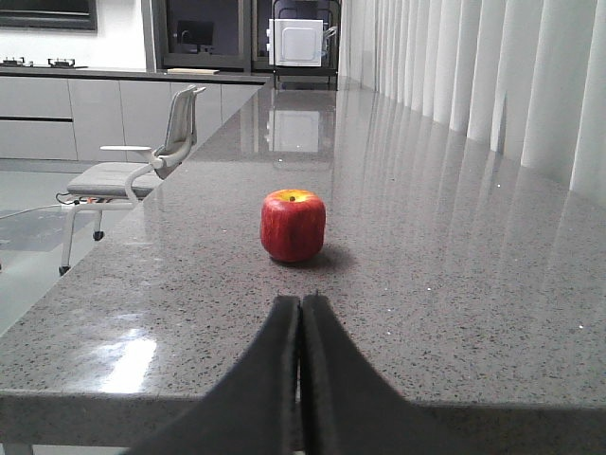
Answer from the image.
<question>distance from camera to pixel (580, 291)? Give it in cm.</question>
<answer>42.7 centimeters</answer>
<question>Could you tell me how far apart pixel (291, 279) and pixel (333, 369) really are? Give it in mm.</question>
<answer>346 millimeters</answer>
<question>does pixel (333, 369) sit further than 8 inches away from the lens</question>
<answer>no</answer>
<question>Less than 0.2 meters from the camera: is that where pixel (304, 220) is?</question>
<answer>no</answer>
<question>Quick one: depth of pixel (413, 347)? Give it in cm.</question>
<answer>33.6 centimeters</answer>
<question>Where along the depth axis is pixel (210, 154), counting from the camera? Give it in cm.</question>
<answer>96.7 centimeters</answer>
